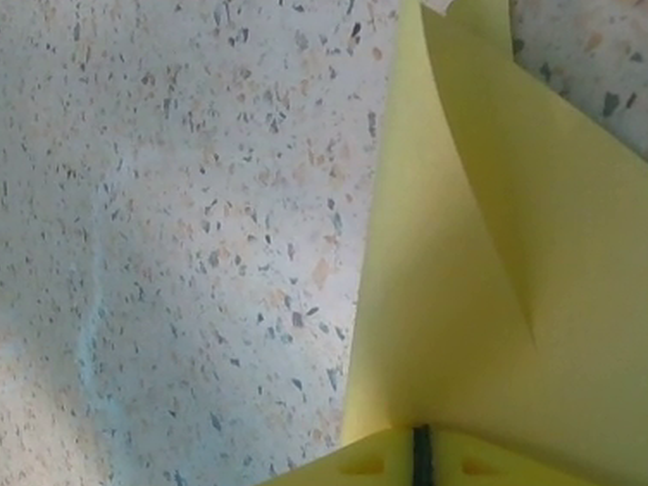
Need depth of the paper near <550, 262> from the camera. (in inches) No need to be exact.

3 in

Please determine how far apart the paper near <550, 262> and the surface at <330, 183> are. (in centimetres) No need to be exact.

5 cm

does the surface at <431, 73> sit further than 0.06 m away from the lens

yep

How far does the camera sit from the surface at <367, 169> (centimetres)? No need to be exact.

10 cm

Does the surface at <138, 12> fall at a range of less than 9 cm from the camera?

nope

